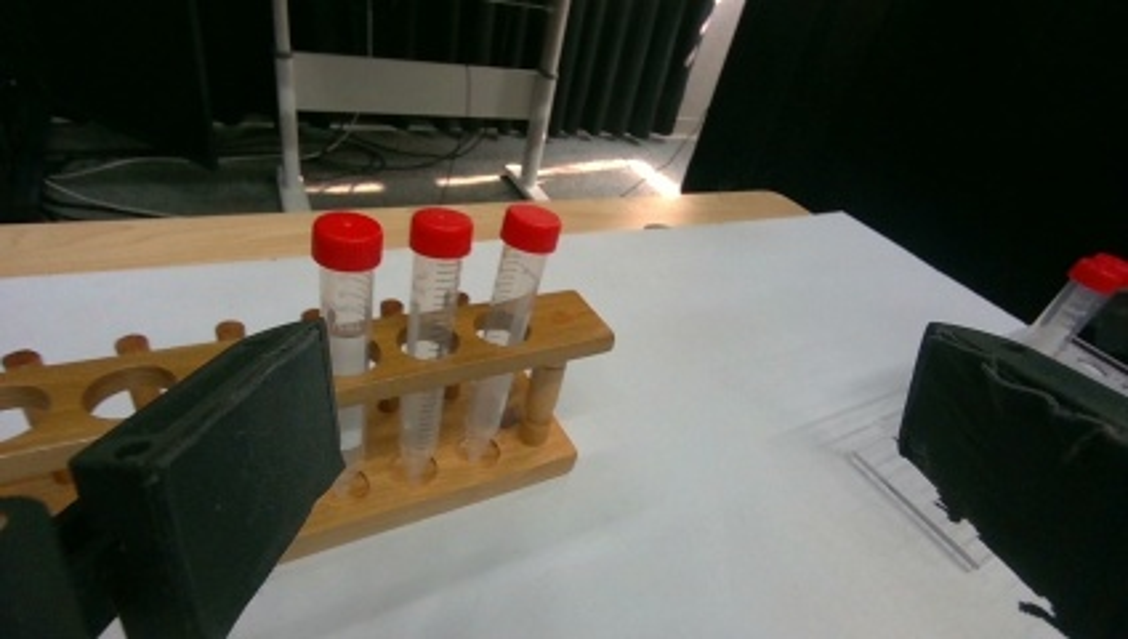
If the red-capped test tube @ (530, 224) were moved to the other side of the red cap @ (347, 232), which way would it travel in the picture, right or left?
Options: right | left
left
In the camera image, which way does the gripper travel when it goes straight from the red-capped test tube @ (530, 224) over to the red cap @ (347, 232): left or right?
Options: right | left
left
